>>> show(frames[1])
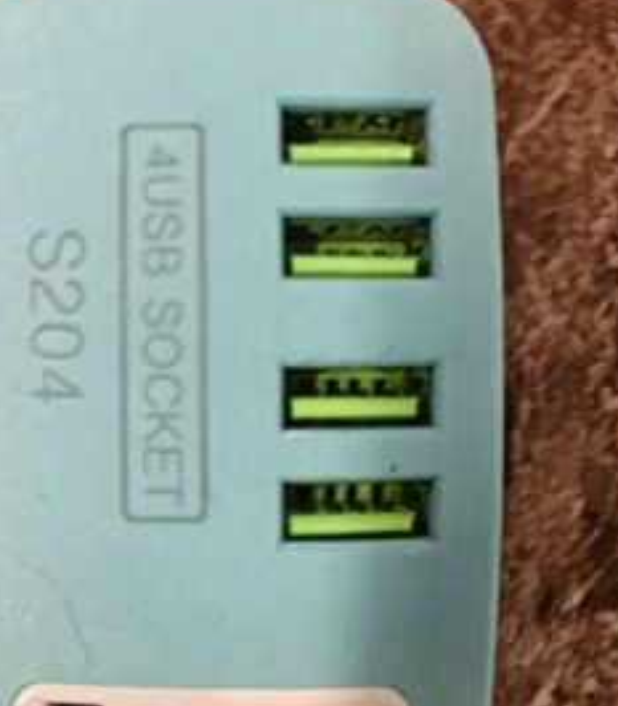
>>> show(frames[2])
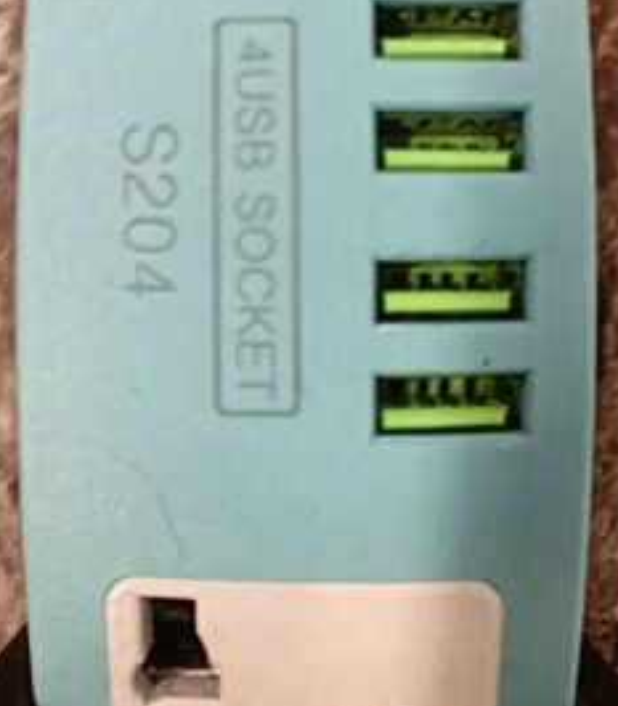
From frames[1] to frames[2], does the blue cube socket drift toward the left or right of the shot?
right

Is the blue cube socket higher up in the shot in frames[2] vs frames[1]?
yes

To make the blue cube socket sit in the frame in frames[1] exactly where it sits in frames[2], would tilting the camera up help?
no

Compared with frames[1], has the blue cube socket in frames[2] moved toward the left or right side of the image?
right

